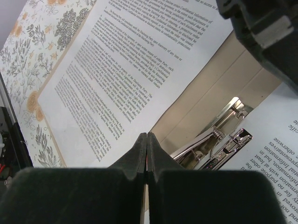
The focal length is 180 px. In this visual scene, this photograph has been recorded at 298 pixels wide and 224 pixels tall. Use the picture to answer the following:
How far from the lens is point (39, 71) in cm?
33.7

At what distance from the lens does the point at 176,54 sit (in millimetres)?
185

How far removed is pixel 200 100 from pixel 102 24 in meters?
0.190

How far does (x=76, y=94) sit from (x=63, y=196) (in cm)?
25.4

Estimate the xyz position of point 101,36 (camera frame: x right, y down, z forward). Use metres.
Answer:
(-0.067, -0.109, 0.257)

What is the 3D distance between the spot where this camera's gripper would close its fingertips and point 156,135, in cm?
3.4

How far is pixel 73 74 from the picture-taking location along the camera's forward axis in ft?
0.905

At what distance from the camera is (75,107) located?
25.9 centimetres

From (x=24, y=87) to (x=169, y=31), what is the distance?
315 mm

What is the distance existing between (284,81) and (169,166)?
85mm

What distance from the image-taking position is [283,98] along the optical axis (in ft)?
0.430

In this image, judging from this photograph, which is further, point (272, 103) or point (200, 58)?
point (200, 58)

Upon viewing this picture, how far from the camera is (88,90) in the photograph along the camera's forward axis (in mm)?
251

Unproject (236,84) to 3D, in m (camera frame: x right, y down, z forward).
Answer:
(0.072, -0.025, 0.150)

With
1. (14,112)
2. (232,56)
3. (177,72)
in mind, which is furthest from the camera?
(14,112)

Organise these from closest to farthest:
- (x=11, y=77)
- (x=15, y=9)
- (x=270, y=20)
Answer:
(x=270, y=20)
(x=11, y=77)
(x=15, y=9)

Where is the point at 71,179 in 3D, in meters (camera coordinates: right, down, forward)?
(-0.014, 0.012, 0.032)

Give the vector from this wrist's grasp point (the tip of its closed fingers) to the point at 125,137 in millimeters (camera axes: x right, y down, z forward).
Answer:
(-24, 6, 52)

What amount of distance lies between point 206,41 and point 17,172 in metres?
0.349

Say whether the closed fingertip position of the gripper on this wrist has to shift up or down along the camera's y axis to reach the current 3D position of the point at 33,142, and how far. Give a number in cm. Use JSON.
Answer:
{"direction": "down", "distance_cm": 2.9}

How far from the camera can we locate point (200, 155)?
0.154 meters

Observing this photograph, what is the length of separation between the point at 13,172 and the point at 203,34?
36.1 cm

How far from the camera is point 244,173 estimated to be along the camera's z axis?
33 mm

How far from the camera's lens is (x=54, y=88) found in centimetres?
29.8

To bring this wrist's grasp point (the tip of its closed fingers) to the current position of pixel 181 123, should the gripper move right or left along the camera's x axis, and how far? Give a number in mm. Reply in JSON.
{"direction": "right", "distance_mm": 32}

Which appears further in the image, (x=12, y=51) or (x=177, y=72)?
(x=12, y=51)

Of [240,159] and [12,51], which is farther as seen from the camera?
[12,51]
